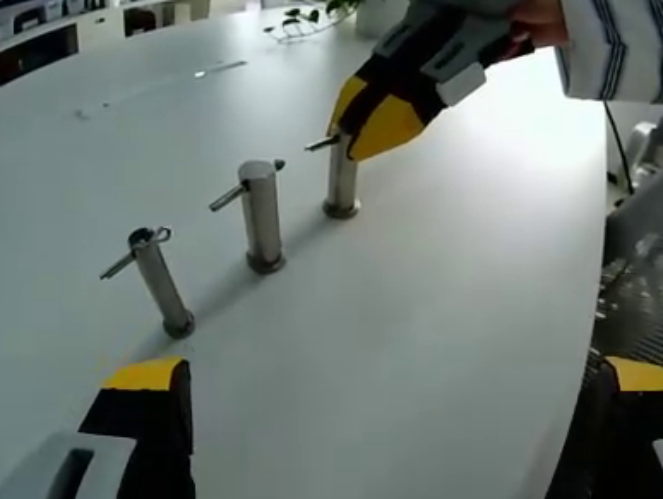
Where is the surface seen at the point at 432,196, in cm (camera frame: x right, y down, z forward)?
(8.1, -4.2, 28.1)

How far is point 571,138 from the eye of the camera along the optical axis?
40.2 centimetres

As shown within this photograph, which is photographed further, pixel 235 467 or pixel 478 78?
pixel 478 78

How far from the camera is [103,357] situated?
0.164 meters

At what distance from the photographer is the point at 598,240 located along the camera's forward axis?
245 millimetres

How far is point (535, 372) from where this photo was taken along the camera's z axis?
0.166m

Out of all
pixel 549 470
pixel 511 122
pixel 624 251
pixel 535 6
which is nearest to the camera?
pixel 549 470

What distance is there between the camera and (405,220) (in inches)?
10.15

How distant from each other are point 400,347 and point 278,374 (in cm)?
6.4

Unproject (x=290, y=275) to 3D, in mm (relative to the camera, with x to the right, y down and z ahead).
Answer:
(-25, 16, 217)

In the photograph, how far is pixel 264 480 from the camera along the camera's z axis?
0.427 ft

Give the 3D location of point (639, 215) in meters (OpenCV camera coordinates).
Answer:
(0.270, -0.022, 0.234)

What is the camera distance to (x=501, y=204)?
27.7 centimetres

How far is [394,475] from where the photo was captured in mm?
133

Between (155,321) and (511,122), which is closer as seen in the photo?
(155,321)

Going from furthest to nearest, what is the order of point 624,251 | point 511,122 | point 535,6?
1. point 511,122
2. point 624,251
3. point 535,6

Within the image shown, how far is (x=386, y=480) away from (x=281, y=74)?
0.520m

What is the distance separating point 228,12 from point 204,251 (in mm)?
3275

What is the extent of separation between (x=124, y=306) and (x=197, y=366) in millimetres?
64

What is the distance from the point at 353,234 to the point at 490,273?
0.314 ft

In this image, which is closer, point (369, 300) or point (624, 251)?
point (369, 300)

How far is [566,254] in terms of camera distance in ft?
0.768

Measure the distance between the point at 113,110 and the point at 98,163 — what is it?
0.148m
